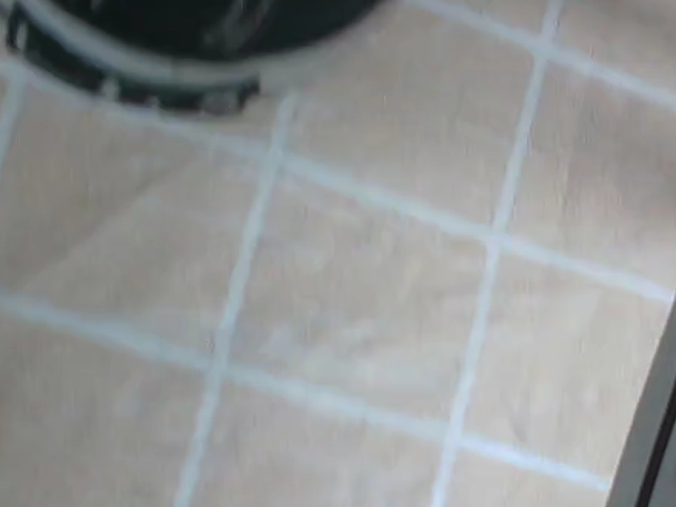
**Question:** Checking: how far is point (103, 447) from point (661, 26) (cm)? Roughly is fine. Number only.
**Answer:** 14

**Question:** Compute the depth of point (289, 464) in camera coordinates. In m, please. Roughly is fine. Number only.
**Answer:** 0.26

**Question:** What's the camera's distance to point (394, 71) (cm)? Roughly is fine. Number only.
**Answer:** 28

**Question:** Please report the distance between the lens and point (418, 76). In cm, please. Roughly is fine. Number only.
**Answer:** 28

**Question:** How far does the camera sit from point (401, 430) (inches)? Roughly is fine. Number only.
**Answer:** 10

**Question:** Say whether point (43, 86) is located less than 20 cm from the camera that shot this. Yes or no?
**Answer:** no

